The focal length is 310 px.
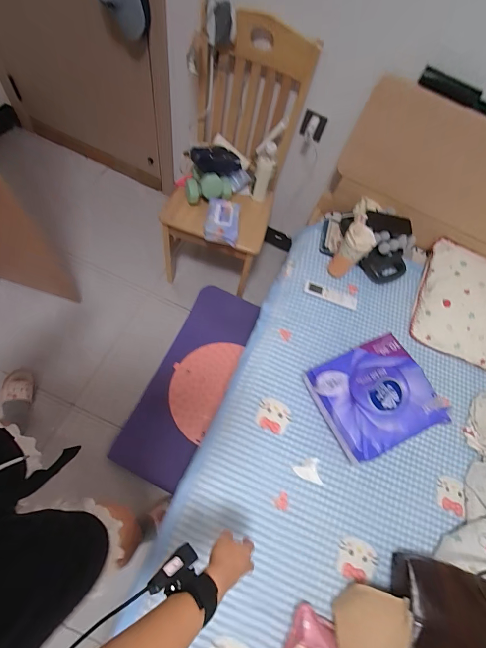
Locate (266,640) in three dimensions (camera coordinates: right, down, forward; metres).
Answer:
(0.052, 0.701, 0.639)

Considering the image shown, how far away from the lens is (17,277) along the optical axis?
1273 mm

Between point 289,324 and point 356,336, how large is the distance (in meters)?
0.23

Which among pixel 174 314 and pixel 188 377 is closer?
pixel 188 377

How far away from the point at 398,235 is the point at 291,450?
78.0cm

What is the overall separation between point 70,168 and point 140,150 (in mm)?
415

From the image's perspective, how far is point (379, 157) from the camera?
3.531 feet

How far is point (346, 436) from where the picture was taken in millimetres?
761

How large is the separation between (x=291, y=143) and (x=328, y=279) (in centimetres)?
58.9

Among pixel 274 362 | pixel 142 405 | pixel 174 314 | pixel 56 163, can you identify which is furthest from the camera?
pixel 56 163

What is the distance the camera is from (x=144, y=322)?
4.779 ft

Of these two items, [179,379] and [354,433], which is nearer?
[354,433]

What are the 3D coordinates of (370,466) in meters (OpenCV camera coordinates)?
(0.359, 0.405, 0.840)

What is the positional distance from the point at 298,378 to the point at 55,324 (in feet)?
3.70

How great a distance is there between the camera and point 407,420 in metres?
0.76

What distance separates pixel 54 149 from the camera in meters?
1.62

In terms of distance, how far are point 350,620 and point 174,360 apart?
990 millimetres

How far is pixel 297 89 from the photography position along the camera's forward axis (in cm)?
101.9

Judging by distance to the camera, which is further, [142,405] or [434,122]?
[142,405]

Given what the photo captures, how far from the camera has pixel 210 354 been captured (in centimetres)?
133.1

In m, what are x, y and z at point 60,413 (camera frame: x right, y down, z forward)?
(-0.715, 0.359, 1.194)

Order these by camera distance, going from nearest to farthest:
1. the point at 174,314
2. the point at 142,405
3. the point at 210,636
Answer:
1. the point at 210,636
2. the point at 142,405
3. the point at 174,314

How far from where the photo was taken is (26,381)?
3.769 feet
